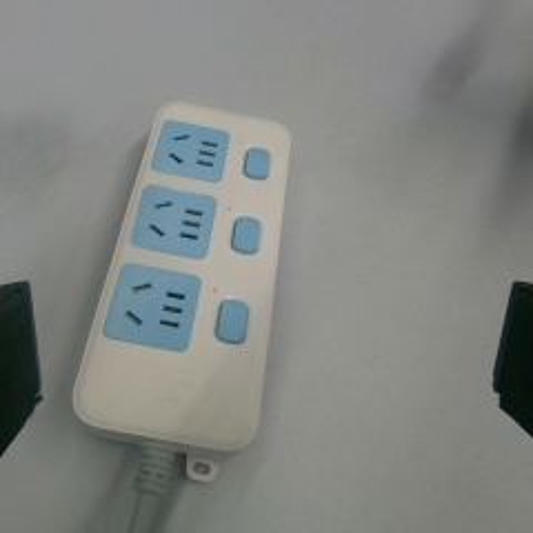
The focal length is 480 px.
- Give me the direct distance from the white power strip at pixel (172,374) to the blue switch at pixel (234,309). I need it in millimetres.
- About 37 millimetres apart.
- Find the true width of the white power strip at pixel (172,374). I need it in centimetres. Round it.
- 7 centimetres
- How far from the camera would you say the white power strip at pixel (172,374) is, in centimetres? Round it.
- 19 centimetres.
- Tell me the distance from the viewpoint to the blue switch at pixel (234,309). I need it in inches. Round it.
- I'd say 8 inches.
